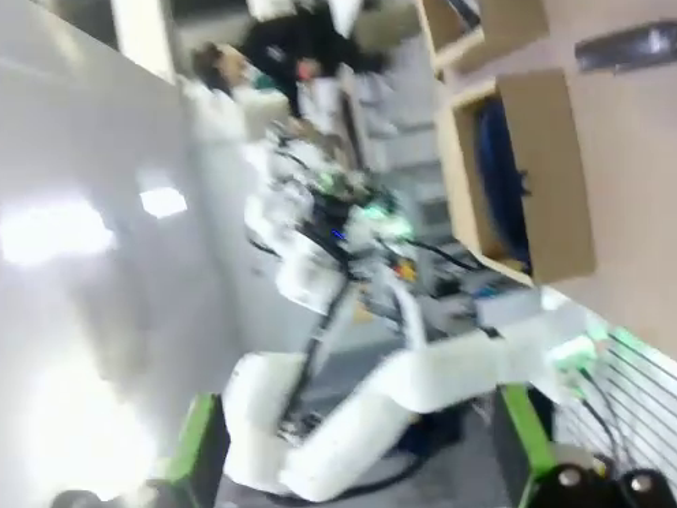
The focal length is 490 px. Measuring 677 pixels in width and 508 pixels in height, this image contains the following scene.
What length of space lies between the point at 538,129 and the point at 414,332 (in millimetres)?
2226

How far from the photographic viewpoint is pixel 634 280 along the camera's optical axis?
45.3 cm

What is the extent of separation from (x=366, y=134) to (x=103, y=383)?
2124 mm

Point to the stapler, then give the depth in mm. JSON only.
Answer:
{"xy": [635, 45], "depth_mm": 313}

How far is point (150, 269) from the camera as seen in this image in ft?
12.96

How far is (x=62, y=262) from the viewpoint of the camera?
8.405 ft

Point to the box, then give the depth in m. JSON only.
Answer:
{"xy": [549, 179], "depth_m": 0.511}

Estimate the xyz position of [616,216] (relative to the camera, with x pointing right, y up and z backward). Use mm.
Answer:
(296, 42, -466)

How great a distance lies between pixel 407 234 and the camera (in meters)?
2.38

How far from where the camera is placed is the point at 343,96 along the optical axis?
2276 mm

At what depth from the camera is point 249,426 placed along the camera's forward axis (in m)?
0.87

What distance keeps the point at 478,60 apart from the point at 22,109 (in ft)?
8.93

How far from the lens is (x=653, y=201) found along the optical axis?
0.40 m

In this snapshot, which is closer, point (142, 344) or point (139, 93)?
point (142, 344)

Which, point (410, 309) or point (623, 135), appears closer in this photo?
point (623, 135)

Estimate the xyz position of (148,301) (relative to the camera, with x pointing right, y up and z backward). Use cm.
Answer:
(-153.7, -37.4, -375.2)

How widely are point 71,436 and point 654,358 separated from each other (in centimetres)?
258.5

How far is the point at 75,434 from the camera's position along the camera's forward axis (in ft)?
7.37

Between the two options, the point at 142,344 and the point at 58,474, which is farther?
the point at 142,344
